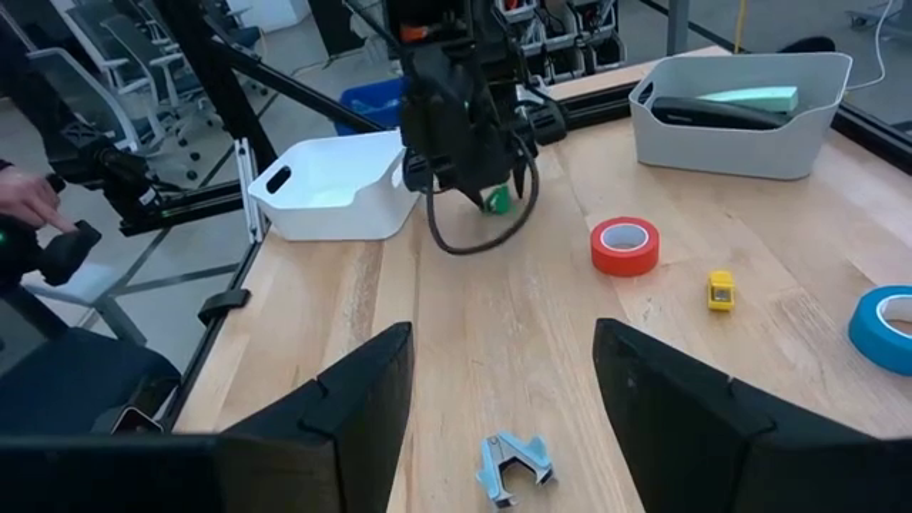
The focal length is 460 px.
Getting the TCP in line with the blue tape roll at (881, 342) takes 27 centimeters right and 10 centimeters down.
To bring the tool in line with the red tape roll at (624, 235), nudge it right.
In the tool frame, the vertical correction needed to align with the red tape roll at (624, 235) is 8 centimeters down.
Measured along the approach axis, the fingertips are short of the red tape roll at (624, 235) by 33 centimeters.
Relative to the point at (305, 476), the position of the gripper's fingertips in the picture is higher.
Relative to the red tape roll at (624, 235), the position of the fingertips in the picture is lower.
